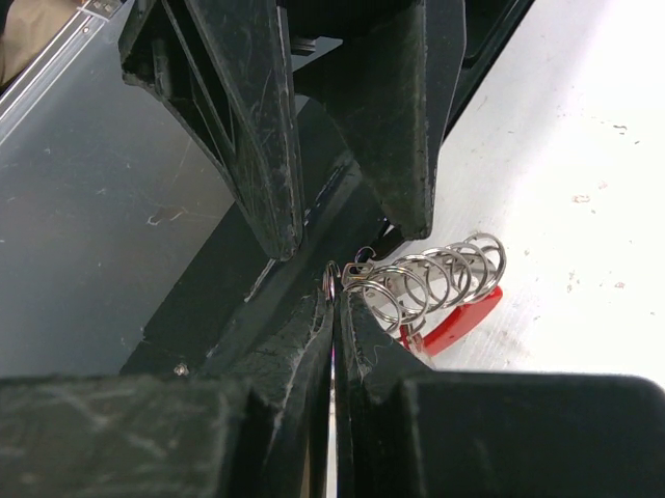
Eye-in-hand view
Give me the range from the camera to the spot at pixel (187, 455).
Around 3.3cm.

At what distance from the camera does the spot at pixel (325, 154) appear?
38.5cm.

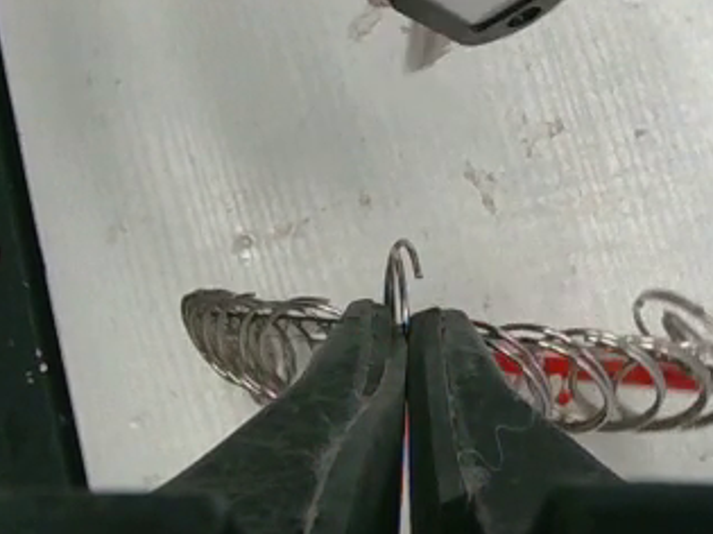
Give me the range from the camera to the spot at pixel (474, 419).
Around 9.6cm.

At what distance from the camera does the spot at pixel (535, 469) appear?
8.3cm.

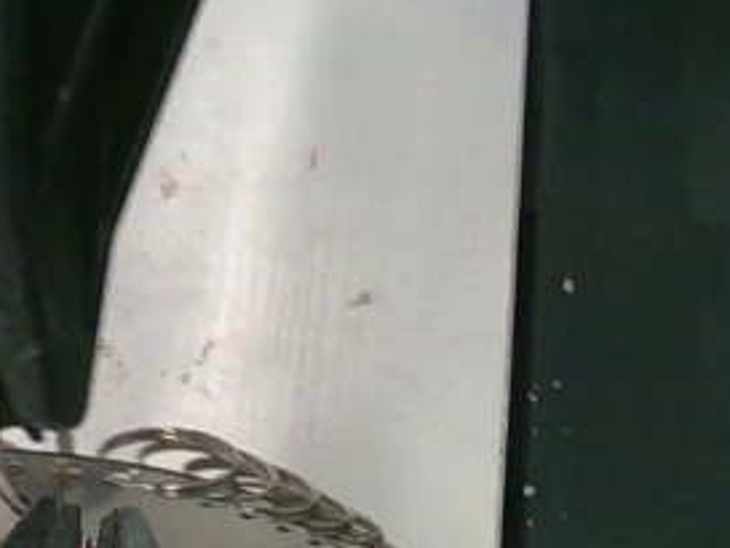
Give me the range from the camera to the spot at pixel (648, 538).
Around 27.5cm.

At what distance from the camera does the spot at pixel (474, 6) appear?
36.8cm.

